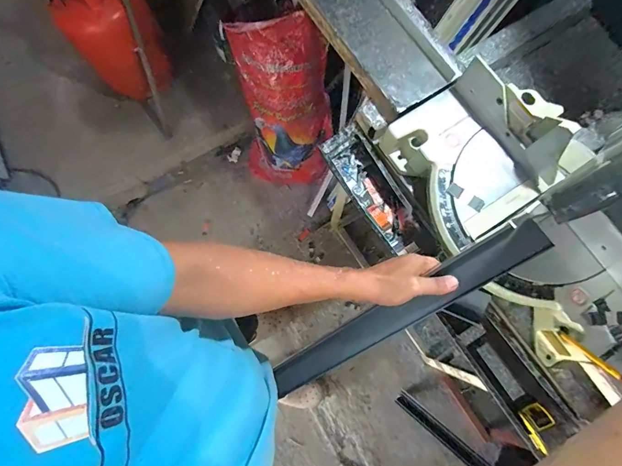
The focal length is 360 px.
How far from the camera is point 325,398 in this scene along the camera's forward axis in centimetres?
132.4

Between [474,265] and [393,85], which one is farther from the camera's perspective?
[393,85]

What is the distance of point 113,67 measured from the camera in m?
1.31

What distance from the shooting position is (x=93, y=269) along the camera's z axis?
0.25 m

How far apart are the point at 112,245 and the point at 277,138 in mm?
946

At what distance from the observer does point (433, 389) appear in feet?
4.33

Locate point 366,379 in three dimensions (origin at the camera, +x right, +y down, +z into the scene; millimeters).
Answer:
(214, 570, 1399)

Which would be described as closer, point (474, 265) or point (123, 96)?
point (474, 265)

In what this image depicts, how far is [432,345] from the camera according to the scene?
4.613ft

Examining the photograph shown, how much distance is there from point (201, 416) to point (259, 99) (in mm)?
958

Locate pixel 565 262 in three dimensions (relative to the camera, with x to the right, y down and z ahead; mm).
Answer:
(383, 45, 551)

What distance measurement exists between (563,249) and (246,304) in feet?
1.57

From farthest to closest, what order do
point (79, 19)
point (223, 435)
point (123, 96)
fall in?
point (123, 96), point (79, 19), point (223, 435)

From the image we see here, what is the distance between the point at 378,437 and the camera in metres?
1.32

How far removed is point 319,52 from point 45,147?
3.865 ft

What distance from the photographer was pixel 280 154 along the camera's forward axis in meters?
1.23

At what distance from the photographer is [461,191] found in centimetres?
57.1

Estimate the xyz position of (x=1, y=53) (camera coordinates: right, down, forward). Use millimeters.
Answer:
(-1157, -672, 1311)

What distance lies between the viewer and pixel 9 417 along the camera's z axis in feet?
0.53

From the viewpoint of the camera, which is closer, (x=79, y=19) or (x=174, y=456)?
(x=174, y=456)

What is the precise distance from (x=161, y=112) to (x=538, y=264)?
1437 mm

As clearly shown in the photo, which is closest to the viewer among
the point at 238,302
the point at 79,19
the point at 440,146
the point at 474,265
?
the point at 238,302

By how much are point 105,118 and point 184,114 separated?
307mm
